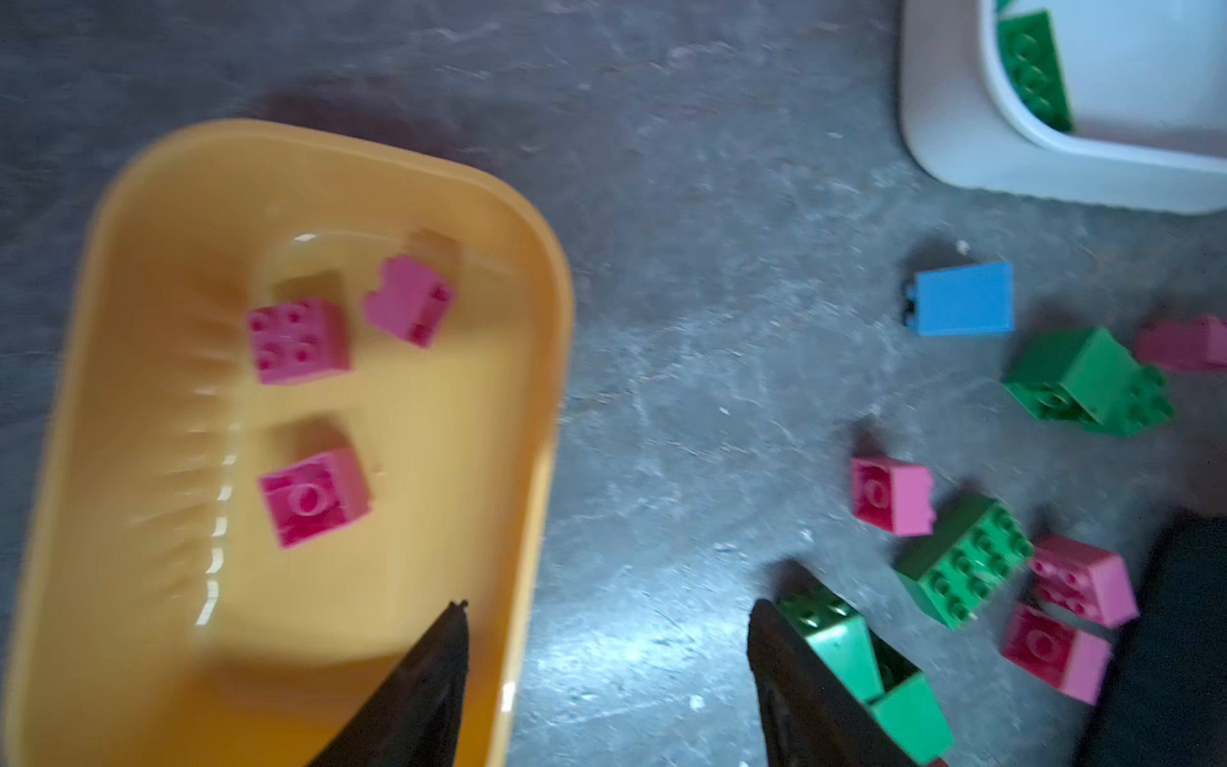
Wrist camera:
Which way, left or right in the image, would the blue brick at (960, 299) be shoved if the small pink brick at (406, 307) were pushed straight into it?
right
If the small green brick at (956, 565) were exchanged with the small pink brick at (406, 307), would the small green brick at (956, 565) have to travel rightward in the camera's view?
no
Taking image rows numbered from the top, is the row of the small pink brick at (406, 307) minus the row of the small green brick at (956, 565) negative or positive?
negative
